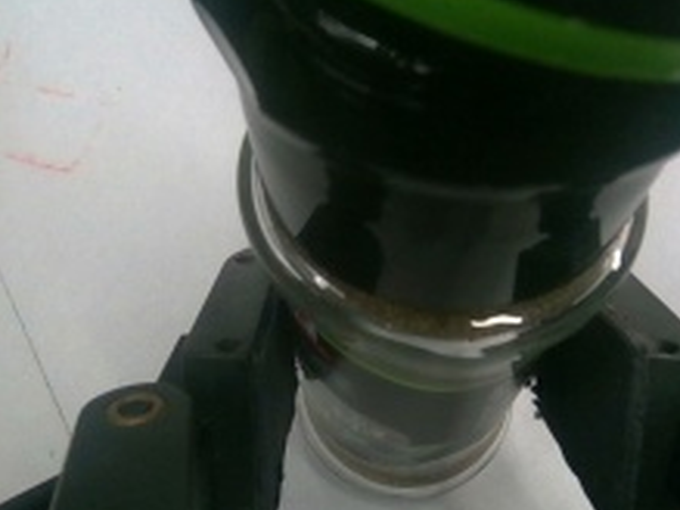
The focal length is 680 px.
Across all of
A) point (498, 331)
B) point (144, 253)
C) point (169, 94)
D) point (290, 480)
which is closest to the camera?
point (498, 331)

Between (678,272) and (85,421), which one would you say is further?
(678,272)

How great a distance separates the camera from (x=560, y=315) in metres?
0.065

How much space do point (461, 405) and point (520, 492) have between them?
0.057 meters

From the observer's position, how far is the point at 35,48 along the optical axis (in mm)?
188

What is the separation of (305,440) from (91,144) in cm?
9.4

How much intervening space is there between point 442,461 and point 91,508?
5.4cm

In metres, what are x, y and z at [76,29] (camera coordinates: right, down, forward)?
(-0.074, -0.064, 0.192)

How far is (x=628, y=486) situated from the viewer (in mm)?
75

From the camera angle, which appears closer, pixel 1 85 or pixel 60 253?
pixel 60 253

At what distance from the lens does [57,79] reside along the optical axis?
0.599 ft

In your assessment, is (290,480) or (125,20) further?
(125,20)

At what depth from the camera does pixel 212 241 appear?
155mm

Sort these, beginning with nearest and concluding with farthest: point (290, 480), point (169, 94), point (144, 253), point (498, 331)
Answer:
1. point (498, 331)
2. point (290, 480)
3. point (144, 253)
4. point (169, 94)

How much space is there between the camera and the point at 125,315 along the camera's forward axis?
14.7 centimetres

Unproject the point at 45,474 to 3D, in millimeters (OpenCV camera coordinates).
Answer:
(-57, 42, 130)

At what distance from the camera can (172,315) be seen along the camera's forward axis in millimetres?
146

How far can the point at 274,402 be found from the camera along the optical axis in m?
0.081

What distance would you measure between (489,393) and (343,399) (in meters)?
0.018

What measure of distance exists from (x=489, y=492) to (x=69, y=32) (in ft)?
0.536

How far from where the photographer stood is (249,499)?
75 millimetres

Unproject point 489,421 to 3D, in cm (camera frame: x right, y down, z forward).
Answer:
(2.0, 2.2, 8.8)

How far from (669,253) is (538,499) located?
64 millimetres
